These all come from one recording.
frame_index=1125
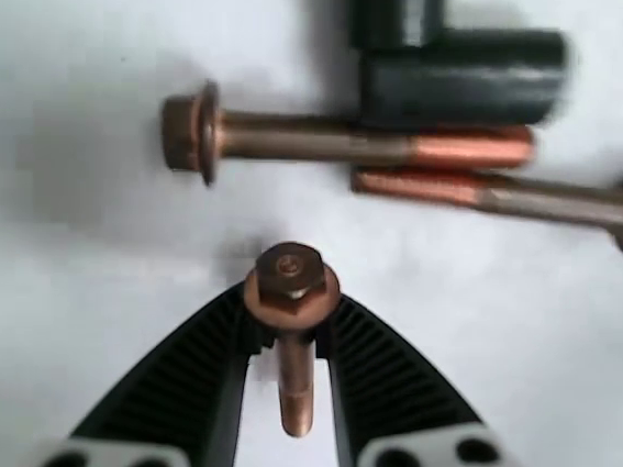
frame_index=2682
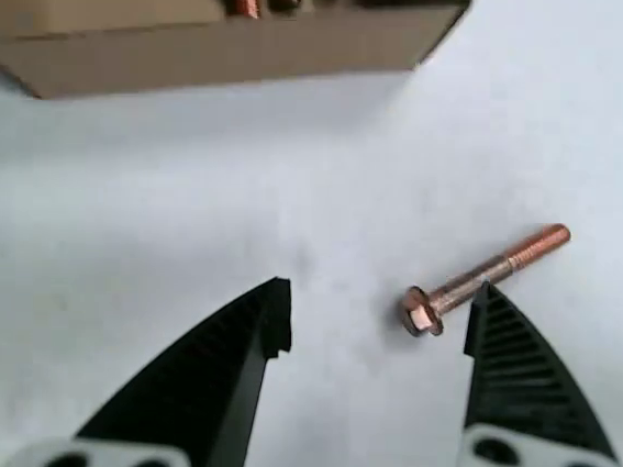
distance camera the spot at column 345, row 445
Approximately 188mm
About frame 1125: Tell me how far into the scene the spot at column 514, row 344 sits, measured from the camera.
Approximately 151mm
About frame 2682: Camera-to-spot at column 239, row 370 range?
Approximately 99mm
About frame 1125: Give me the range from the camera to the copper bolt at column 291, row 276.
Approximately 107mm
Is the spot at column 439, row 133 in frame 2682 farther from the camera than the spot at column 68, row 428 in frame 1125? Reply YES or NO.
YES
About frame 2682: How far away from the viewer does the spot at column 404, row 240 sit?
Approximately 196mm
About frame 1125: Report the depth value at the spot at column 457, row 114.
Approximately 87mm
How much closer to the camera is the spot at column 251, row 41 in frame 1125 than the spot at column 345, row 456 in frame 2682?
91mm
